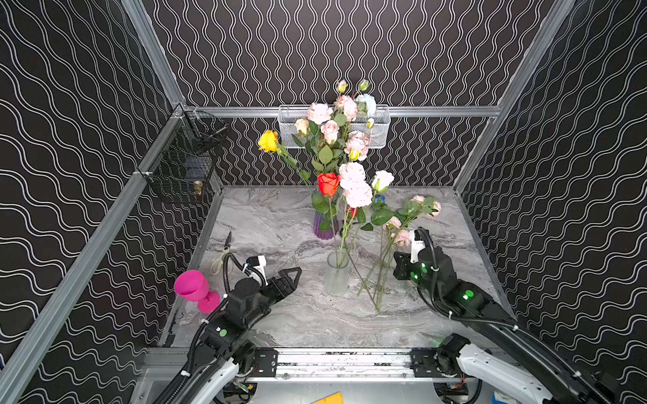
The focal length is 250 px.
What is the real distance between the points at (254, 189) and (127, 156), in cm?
55.7
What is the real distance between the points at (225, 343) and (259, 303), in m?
0.121
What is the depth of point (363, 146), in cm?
76.2
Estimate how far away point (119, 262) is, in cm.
66.4
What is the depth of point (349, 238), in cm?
103.7
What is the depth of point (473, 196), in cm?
114.3
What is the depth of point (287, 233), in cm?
105.7
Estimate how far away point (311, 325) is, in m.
0.829
